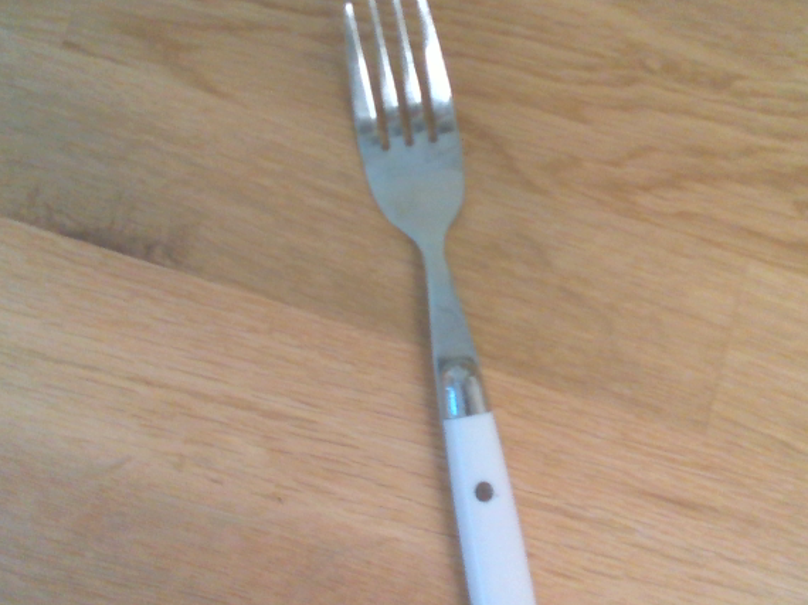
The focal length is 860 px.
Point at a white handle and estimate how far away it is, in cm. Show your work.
Pixel: (496, 568)
Edges: (458, 524), (516, 513)
Size in pixels = sqrt((516 - 458)^2 + (524 - 513)^2) = 59 px
True size: about 1.5 cm
Distance = focal length * true size / size in pixels = 860 * 1.5 / 59 = 21.9 cm
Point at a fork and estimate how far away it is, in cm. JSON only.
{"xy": [411, 156], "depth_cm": 23.7}
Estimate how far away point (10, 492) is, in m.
0.224
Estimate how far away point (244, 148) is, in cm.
23.8
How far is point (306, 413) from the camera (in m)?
0.229
